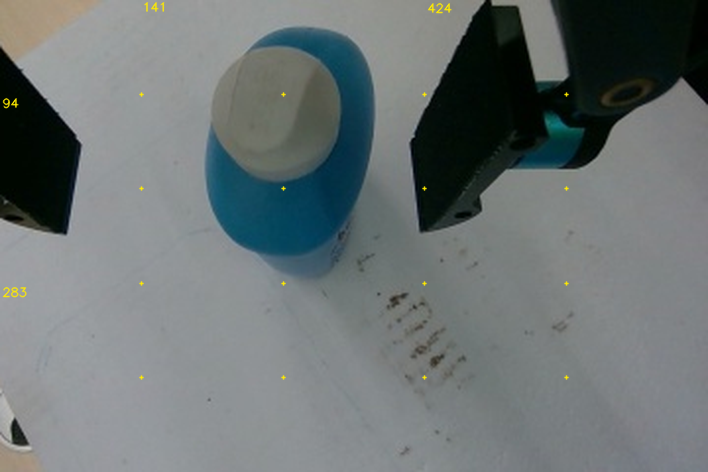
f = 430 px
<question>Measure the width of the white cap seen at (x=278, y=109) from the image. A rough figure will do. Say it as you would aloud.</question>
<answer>three centimetres</answer>
